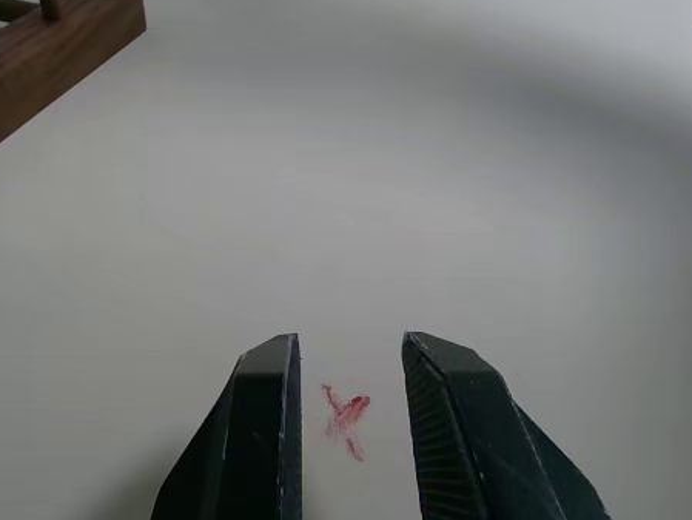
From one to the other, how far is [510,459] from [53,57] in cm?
20.4

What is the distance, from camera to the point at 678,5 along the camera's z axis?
33.9cm

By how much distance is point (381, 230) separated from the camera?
6.87 inches

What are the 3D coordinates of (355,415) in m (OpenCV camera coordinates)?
(0.002, 0.033, 0.126)

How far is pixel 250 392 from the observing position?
0.076 metres

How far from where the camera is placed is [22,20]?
21.1cm

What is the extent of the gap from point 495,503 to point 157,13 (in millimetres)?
267

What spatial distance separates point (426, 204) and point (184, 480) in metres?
0.133

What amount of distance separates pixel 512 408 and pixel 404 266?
9.2 centimetres

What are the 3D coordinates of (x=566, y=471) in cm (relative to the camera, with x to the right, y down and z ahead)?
(2.5, 2.4, 6.8)

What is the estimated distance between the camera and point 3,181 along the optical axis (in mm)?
174

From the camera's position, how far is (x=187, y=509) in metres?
0.063

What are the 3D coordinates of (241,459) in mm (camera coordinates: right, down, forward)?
(-12, 23, 67)

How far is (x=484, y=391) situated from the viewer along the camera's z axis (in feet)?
0.250

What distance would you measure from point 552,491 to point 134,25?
24.7 centimetres

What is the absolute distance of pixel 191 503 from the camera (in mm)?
64

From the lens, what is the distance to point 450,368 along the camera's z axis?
0.081 m
